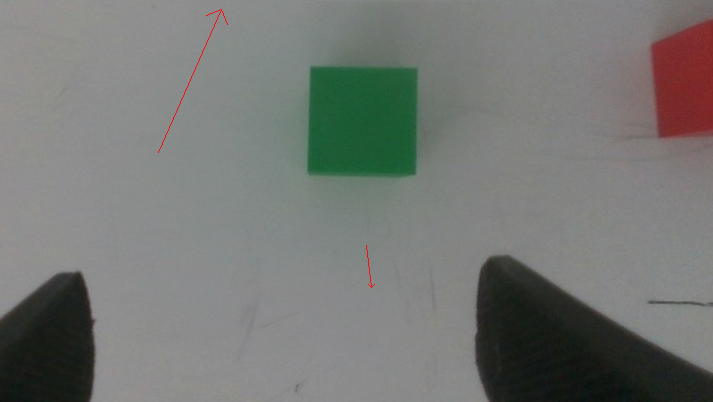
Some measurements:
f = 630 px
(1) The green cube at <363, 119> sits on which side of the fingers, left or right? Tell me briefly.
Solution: Right.
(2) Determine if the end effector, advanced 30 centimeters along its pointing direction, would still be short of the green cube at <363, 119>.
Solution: no
